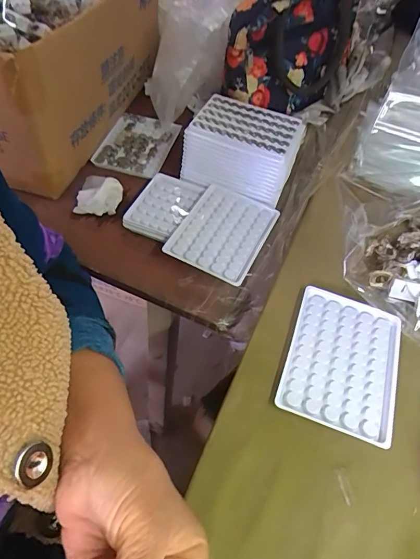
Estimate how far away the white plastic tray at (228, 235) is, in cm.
47.2
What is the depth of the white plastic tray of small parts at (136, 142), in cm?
58.0
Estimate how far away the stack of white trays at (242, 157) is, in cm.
51.4
